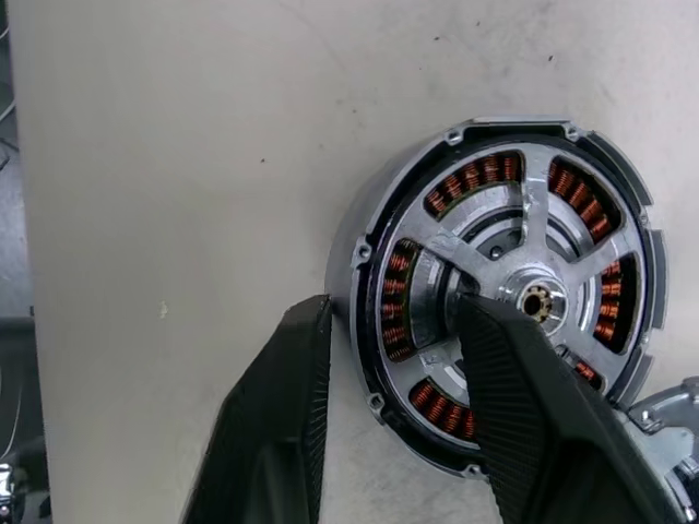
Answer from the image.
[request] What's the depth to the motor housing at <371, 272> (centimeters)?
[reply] 9.6 centimeters
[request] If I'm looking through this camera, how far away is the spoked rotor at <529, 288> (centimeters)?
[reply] 9.6 centimeters
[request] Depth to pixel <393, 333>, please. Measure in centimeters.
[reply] 10.0 centimeters
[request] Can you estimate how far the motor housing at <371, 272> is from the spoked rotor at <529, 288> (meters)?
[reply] 0.035 meters
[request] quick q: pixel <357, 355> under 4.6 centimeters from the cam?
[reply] no
